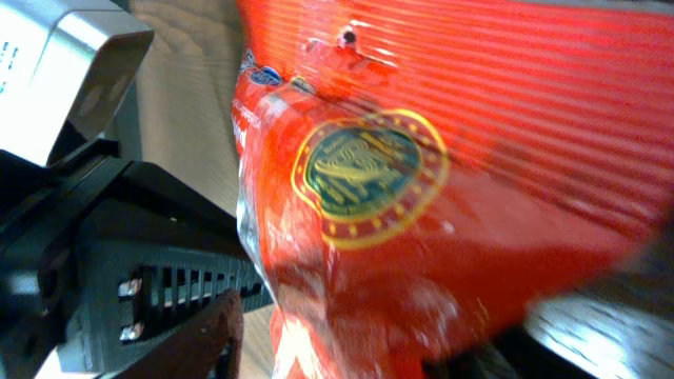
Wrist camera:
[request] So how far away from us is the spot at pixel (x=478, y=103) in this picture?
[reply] About 3.0 inches.
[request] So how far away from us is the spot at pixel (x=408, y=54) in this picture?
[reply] About 3.5 inches.
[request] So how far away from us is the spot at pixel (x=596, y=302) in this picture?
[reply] About 2.6 inches.
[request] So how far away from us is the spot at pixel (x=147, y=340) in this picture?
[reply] About 5.0 inches.
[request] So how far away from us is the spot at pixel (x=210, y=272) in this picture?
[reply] About 5.2 inches.
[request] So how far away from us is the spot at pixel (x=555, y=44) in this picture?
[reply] About 2.5 inches.
